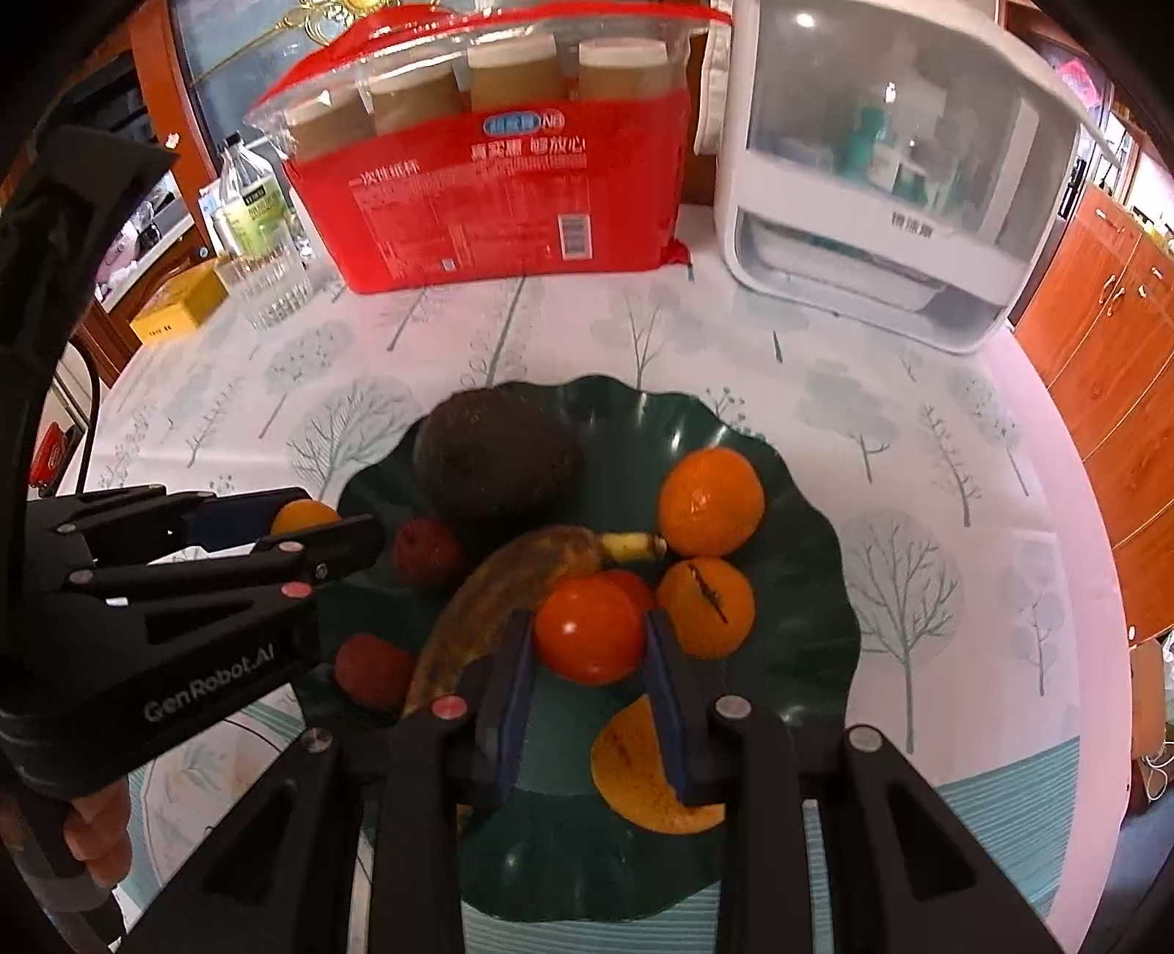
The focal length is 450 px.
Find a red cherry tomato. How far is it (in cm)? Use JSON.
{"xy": [588, 634], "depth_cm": 10.6}
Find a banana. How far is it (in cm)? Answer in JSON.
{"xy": [519, 574], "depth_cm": 15.9}
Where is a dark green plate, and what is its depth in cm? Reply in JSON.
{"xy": [552, 856], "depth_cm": 13.0}
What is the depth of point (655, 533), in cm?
19.7
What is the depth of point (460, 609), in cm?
15.2
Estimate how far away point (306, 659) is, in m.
0.077
